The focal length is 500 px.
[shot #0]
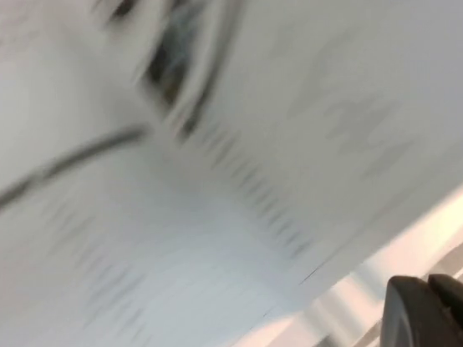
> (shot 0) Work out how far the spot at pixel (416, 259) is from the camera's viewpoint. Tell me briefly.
The spot at pixel (416, 259) sits 32.6 cm from the camera.
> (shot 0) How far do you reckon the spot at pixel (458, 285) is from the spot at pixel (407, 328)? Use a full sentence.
A straight line from the spot at pixel (458, 285) to the spot at pixel (407, 328) would be 1.9 cm long.
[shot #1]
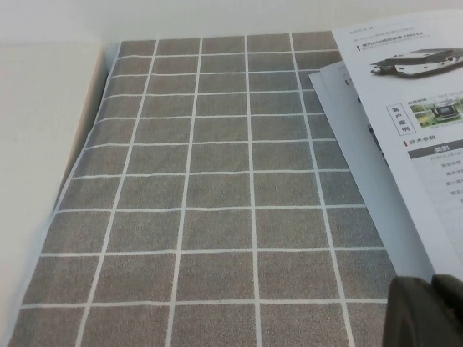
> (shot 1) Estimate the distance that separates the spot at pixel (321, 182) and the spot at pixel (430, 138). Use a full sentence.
Taking depth into account, the spot at pixel (321, 182) and the spot at pixel (430, 138) are 7.9 cm apart.
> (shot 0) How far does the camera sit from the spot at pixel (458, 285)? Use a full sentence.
The camera is separated from the spot at pixel (458, 285) by 10.4 cm.
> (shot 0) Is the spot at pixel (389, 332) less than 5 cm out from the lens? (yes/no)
No.
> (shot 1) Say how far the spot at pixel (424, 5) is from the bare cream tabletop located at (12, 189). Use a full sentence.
A string stretched from the spot at pixel (424, 5) to the bare cream tabletop located at (12, 189) would measure 44.2 cm.
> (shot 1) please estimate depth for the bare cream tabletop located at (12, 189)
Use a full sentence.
The image puts the bare cream tabletop located at (12, 189) at a depth of 37.0 cm.
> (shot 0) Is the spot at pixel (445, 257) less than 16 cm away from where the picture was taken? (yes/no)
No.
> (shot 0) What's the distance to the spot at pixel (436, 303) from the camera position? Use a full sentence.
Seen from the camera, the spot at pixel (436, 303) lies at a depth of 9.5 cm.
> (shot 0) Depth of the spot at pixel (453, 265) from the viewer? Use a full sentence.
The range from the camera to the spot at pixel (453, 265) is 34.0 cm.
